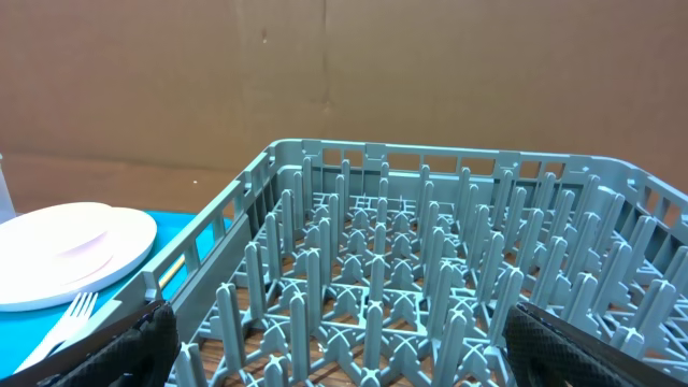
- Teleop check — nudging the hand 10 inches forward, would it still be short of the white fork? Reply YES or NO.
= NO
- wrist cam: the white fork above or below the jaws' center line, how far
I need it in inches. Just the number. Count down as positive.
= +6.6
- Is 30 inches more than the distance from the fingertips to the big teal plastic tray located at <340, 234>? Reply YES or NO.
= YES
- What is the lateral distance, with direction, from the gripper tips to the white fork in inches? Just the number. Use signs: + is right.
= -9.7
